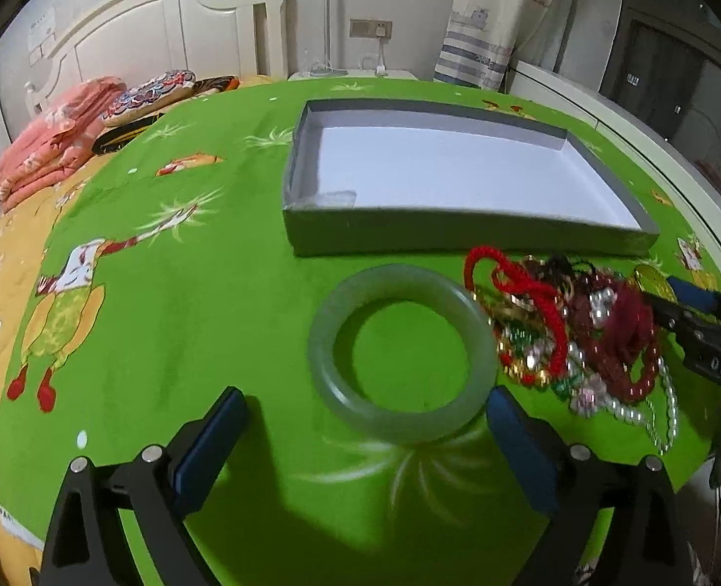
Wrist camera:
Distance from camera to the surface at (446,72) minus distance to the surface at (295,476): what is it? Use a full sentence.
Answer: The depth gap between the surface at (295,476) and the farther surface at (446,72) is 0.742 m.
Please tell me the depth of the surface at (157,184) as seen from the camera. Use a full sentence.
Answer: The camera sees the surface at (157,184) at a depth of 0.212 m.
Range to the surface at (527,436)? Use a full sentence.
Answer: Measured from the camera, the surface at (527,436) is 0.074 m away.
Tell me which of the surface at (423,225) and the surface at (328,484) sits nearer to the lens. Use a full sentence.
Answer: Between the surface at (423,225) and the surface at (328,484), the lens is nearest to the surface at (328,484).
